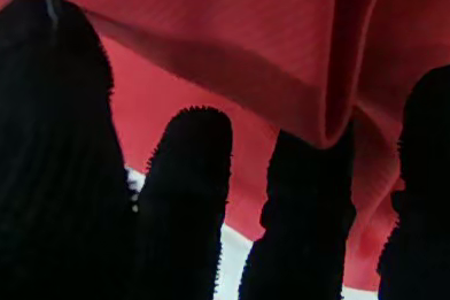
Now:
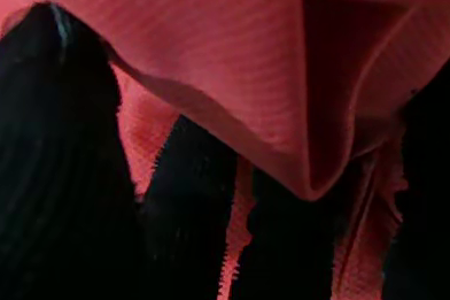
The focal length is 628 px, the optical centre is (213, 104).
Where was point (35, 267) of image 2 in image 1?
on the gripper
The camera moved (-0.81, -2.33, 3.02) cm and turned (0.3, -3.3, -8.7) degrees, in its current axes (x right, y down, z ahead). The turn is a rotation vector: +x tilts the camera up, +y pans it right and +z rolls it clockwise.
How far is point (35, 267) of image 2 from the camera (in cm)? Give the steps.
Same point in image 1: it moves with the camera, so can't triangulate
Depth by eye: about 6.1 cm
